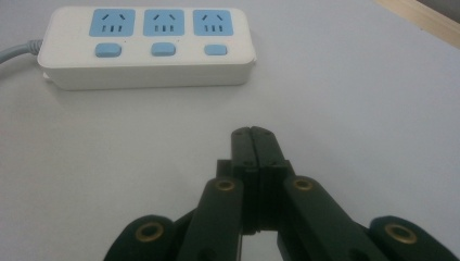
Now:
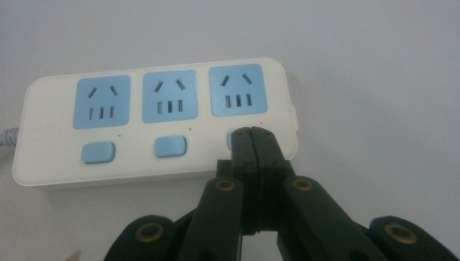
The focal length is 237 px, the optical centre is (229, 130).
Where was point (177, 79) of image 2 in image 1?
[170, 14]
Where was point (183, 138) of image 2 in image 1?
[173, 45]
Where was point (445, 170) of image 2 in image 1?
[359, 91]
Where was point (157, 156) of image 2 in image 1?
[153, 54]
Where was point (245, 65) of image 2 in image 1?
[219, 10]
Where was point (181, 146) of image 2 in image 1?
[172, 49]
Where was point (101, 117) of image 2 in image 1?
[111, 31]
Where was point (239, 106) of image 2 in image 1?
[213, 31]
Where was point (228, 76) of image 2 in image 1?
[206, 15]
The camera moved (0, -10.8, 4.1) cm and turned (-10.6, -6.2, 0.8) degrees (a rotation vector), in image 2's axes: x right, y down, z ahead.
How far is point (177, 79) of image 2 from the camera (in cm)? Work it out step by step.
In image 1: (170, 14)
Lens distortion: small
With the camera's turn undone = (170, 14) rotated by (10.6, 6.2, -0.8) degrees = (189, -42)
Parallax in y = -42 - 79 = -121 px
Pixels from centre = -42 - 130 = -172 px
Depth = (focal length * move down - pixels from centre * move ahead) / parallax = (237 * (-10.8) - (-172) * 4.1) / (-121) = (-2559.6 - (-705.2)) / (-121) = -1854.4 / (-121) = 15.3 cm
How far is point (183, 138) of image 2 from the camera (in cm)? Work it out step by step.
In image 1: (173, 45)
Lens distortion: small
With the camera's turn undone = (173, 45) rotated by (10.6, 6.2, -0.8) degrees = (194, -6)
Parallax in y = -6 - 138 = -144 px
Pixels from centre = -6 - 130 = -136 px
Depth = (focal length * move down - pixels from centre * move ahead) / parallax = (237 * (-10.8) - (-136) * 4.1) / (-144) = (-2559.6 - (-557.6)) / (-144) = -2002 / (-144) = 13.9 cm
